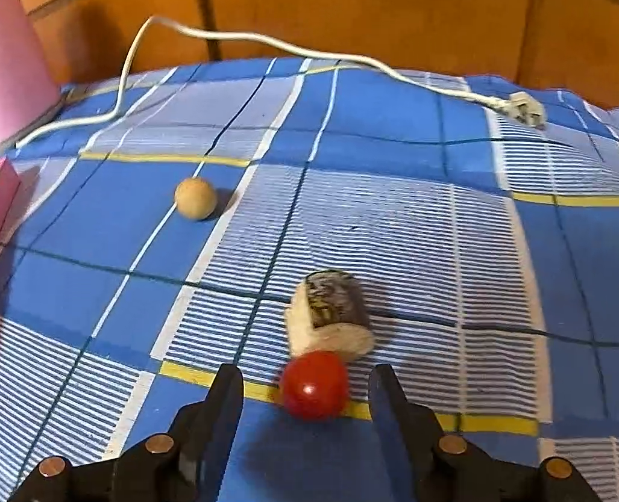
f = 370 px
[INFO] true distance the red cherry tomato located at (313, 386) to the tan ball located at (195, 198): 13.2cm.
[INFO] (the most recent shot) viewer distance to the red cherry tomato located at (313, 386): 12.0cm.
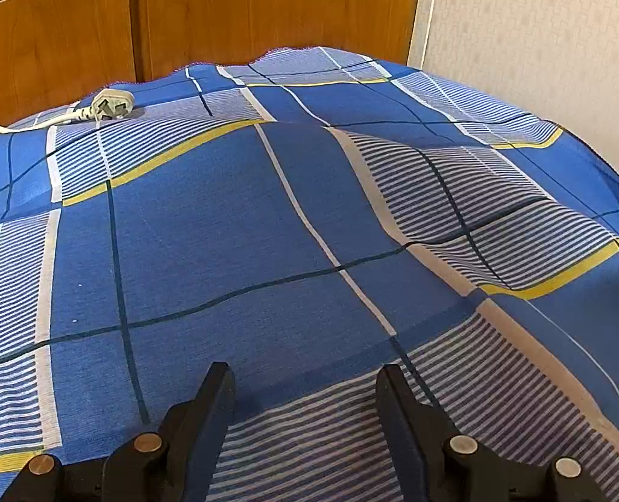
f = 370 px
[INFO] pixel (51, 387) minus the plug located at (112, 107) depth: -15.7cm.
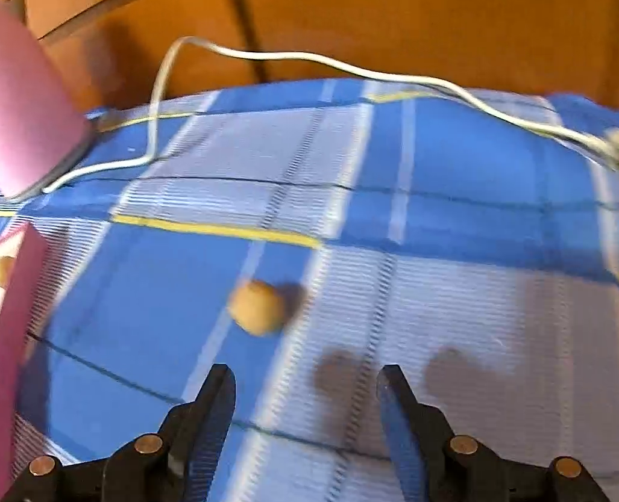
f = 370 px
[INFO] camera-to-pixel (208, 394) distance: 9.4cm.
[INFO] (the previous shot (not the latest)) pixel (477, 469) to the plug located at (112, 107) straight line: 33.0cm.
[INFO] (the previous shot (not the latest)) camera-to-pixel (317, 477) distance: 9.7cm.
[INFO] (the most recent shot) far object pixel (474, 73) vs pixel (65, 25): Pixel (65, 25).
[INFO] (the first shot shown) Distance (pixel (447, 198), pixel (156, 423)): 20.2cm.
